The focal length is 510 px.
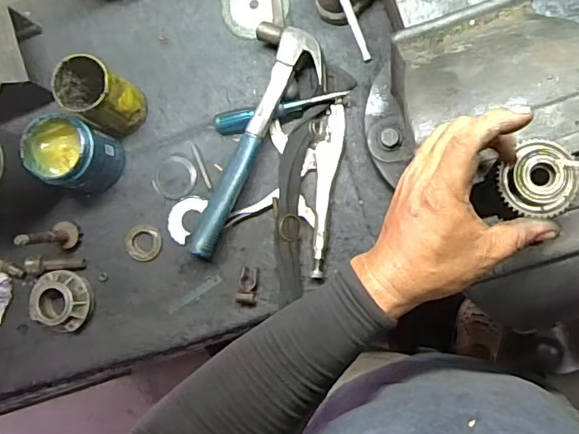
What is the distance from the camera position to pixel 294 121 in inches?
28.66

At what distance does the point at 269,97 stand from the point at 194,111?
131mm

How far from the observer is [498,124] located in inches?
12.72

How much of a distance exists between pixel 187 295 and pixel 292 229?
0.179 m

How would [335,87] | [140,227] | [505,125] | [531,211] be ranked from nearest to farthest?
1. [505,125]
2. [531,211]
3. [335,87]
4. [140,227]

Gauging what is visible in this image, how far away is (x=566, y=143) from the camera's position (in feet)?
1.314

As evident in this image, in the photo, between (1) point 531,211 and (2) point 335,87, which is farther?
(2) point 335,87

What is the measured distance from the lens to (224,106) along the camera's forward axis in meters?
0.754

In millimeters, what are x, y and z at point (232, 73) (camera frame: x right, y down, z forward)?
(-82, -209, 754)

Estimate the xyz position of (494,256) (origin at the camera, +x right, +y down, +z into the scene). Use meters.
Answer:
(0.150, 0.029, 0.362)

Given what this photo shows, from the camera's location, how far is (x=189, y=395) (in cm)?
40.9

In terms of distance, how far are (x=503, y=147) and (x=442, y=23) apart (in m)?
0.214

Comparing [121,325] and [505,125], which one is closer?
[505,125]

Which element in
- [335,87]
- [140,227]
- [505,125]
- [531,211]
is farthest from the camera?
[140,227]

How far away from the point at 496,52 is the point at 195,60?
45.8 centimetres

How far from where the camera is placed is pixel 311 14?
29.54 inches

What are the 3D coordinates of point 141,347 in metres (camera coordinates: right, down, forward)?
(-0.207, 0.185, 0.738)

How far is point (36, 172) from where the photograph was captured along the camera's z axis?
69.5 cm

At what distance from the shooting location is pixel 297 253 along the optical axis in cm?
69.8

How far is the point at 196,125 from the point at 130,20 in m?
0.192

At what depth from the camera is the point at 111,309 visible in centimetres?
75.2

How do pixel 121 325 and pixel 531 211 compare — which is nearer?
pixel 531 211

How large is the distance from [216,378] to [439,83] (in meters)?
0.320
